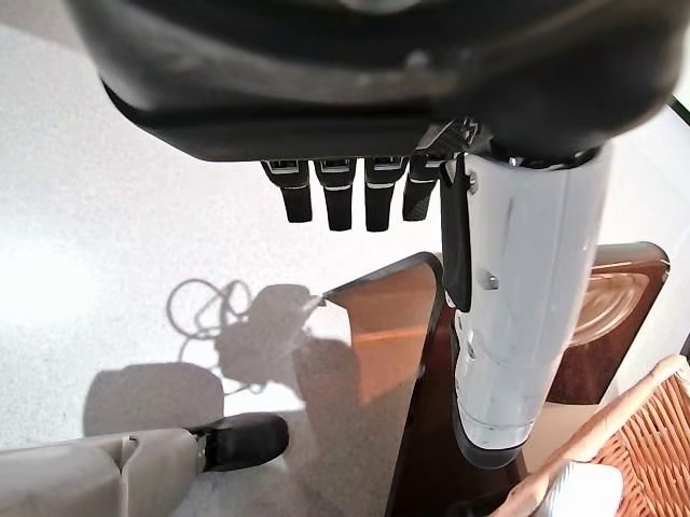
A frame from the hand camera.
the surface at 390,250 camera distance: 646mm.
Euclidean distance the surface at 219,309 to the surface at 250,422: 163mm.
nearer item, the surface at 319,376 vs the surface at 83,67: The surface at 319,376.
camera-nearest of the surface at 250,422 and the surface at 382,255: The surface at 250,422.
the surface at 116,351 distance from lens: 460mm.
depth of the surface at 219,309: 516mm.
